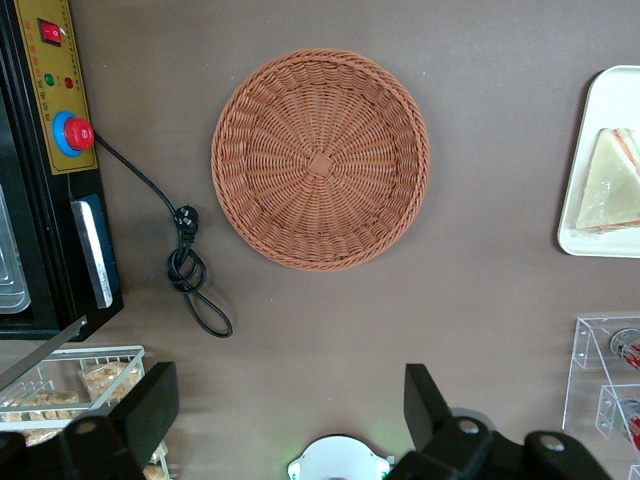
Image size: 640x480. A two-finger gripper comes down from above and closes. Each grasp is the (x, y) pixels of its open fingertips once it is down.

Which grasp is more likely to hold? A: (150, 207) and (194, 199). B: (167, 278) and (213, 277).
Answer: B

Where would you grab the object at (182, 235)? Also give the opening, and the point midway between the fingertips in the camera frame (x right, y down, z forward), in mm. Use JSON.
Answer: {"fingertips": [[164, 254], [202, 244]], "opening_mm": 65, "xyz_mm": [-219, 6, 610]}

